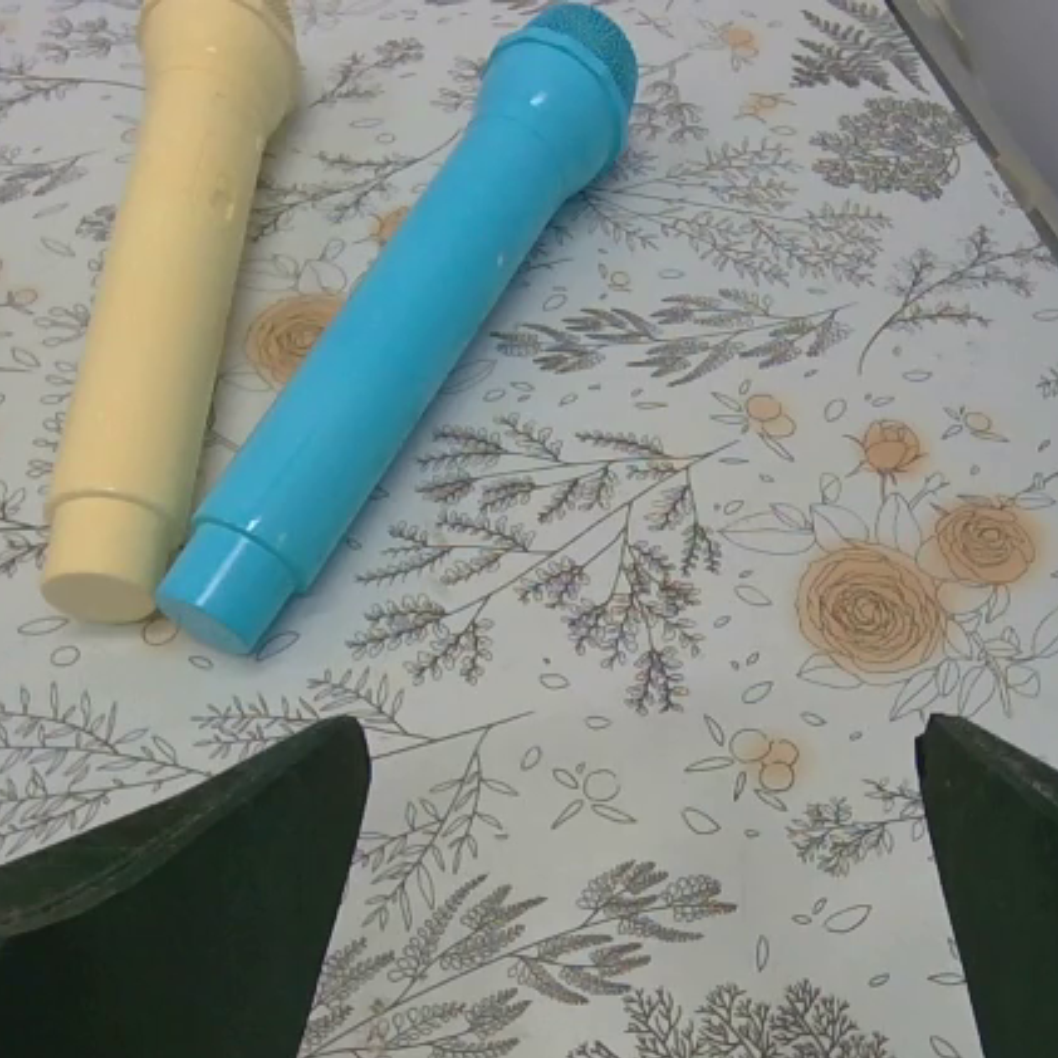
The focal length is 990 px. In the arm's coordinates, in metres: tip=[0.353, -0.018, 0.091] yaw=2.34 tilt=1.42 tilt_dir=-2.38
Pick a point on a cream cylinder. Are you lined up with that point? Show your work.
Cream cylinder: at (157, 290)
Where the gripper would land if lowered vertically: (625, 895)
Gap right in the picture ≈ -0.127 m
Gap up in the picture ≈ 0.148 m
Picture right, in the arm's axes = (cos(yaw), sin(yaw)) = (cos(2.34), sin(2.34)) = (-0.696, 0.718)
Picture up, in the arm's axes = (-sin(yaw), cos(yaw)) = (-0.718, -0.696)
Move = gap right × picture right + gap up × picture up = -0.127 × (-0.696, 0.718) + 0.148 × (-0.718, -0.696) = (-0.018, -0.194) m
Goal = tip + move = (0.353, -0.018) + (-0.018, -0.194) = (0.335, -0.212) m
Distance to move = √((-0.018)² + (-0.194)²) = 0.195 m
Lined up (within 0.02 m)? 0.195 ≥ 0.02, so no
